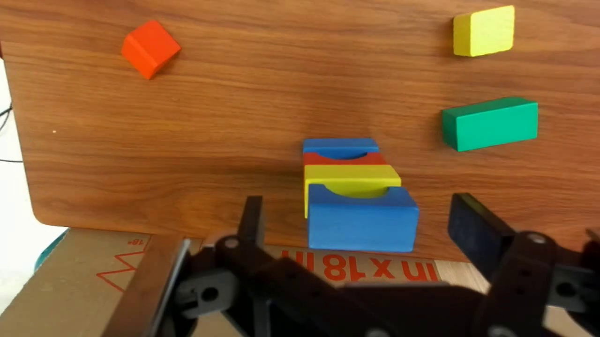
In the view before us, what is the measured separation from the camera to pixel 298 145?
30.1cm

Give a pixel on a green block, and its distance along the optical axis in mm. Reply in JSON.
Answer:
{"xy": [497, 126], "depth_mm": 262}

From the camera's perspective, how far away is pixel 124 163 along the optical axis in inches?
12.27

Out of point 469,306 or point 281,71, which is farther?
point 281,71

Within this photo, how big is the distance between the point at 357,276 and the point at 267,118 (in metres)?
0.167

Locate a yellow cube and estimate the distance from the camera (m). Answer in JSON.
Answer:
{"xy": [490, 32], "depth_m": 0.237}

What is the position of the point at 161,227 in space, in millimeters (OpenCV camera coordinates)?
(-136, 57, 335)

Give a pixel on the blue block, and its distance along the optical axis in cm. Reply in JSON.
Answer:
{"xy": [363, 226], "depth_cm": 19.2}

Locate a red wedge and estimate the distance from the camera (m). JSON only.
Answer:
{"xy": [151, 48], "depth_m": 0.258}

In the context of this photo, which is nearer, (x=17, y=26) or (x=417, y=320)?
(x=417, y=320)

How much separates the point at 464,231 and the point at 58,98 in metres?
0.322

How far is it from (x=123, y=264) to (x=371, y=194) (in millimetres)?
250

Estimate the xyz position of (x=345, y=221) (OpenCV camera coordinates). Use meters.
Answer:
(0.025, 0.029, 0.192)

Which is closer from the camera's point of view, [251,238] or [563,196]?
[251,238]

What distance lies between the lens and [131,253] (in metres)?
0.334

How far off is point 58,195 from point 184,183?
0.122m

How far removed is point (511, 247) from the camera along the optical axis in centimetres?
10.9

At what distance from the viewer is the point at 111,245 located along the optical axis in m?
0.337

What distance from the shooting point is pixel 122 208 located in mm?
329

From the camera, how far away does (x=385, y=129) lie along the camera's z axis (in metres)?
0.294

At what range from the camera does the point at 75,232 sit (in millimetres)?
343
